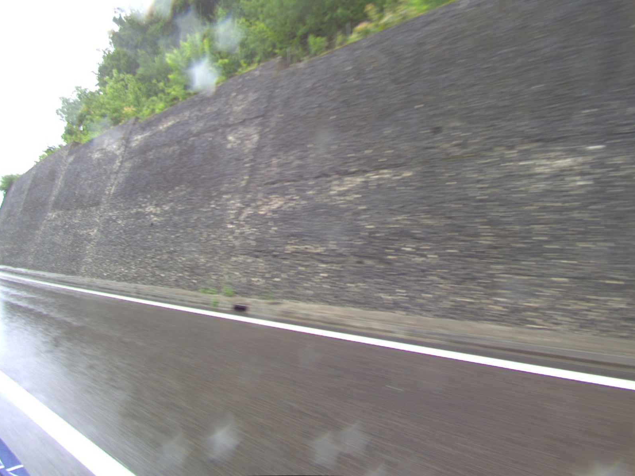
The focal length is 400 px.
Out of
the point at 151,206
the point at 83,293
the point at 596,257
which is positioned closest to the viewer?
the point at 596,257

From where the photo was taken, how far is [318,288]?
27.7ft

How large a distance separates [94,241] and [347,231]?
44.3 feet

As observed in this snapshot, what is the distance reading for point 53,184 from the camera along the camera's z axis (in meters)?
24.7

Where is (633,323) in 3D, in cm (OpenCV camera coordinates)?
(401, 107, 526)

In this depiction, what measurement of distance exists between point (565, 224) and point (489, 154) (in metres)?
1.75

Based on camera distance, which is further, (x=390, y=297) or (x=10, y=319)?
(x=10, y=319)

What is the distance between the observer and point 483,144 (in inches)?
281

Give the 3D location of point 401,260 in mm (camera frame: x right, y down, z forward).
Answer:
(1542, 398, 7401)

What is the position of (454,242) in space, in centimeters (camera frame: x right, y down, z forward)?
(237, 8, 702)

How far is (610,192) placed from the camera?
5.85 metres

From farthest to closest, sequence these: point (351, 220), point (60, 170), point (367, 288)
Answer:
point (60, 170), point (351, 220), point (367, 288)

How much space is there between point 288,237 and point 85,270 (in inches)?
471

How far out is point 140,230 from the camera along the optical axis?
1441cm

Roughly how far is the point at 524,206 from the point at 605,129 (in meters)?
1.49

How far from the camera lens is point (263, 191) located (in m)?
10.5

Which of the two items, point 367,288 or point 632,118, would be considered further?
point 367,288

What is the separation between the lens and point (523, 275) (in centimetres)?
622

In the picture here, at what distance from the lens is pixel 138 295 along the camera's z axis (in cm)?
1176

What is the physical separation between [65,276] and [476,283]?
18.5 metres

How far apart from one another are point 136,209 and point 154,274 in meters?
3.69

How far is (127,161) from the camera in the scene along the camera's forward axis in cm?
1720

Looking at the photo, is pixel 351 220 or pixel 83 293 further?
pixel 83 293
